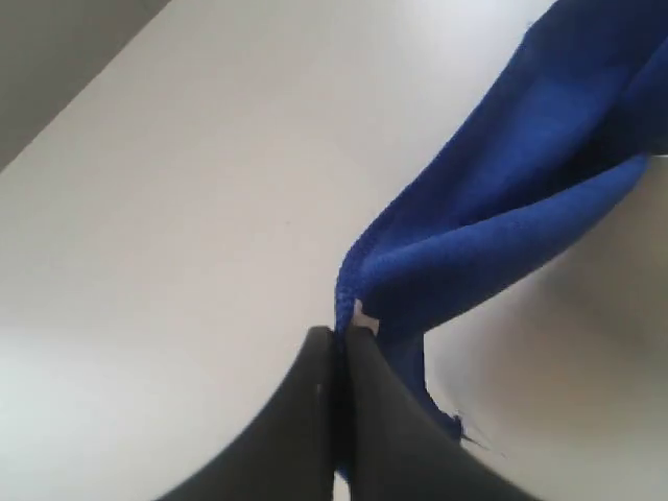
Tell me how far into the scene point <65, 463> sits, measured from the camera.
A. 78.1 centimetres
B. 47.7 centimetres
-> B
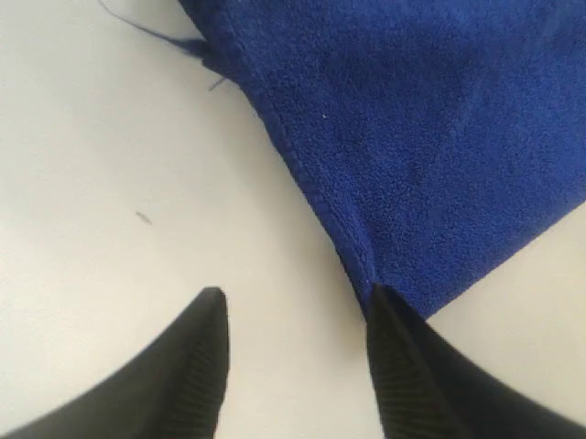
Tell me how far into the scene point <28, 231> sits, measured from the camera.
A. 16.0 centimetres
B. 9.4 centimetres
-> A
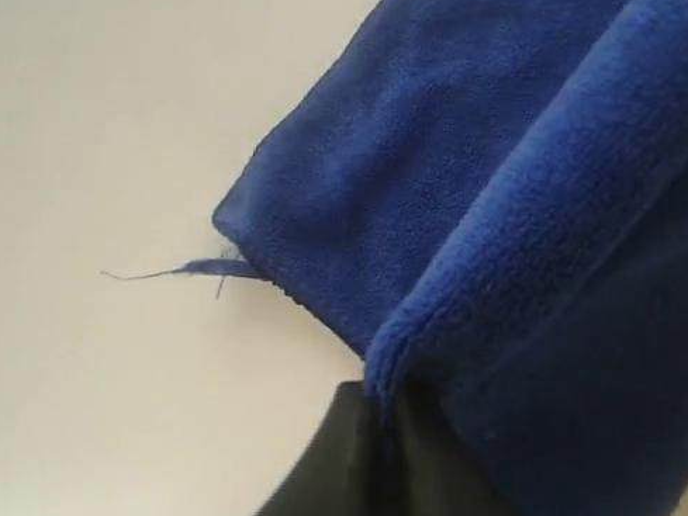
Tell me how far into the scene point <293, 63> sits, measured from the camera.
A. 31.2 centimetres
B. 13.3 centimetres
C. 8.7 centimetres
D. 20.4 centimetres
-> A
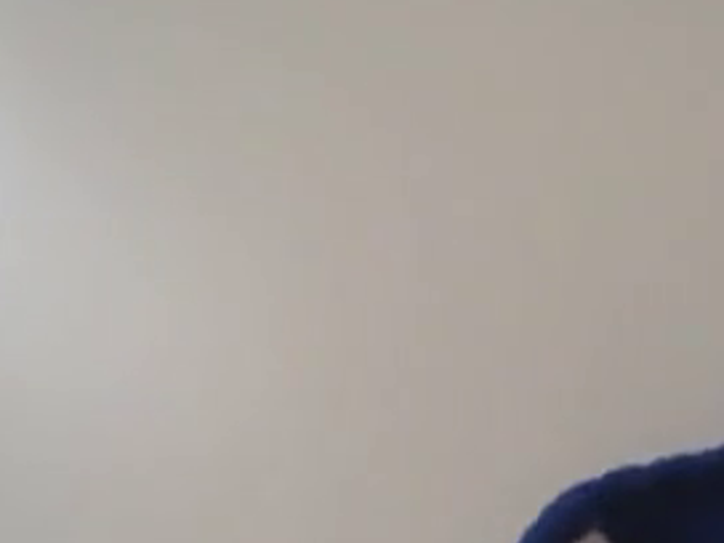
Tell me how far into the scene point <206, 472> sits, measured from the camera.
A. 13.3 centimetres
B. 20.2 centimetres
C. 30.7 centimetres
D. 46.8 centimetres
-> B
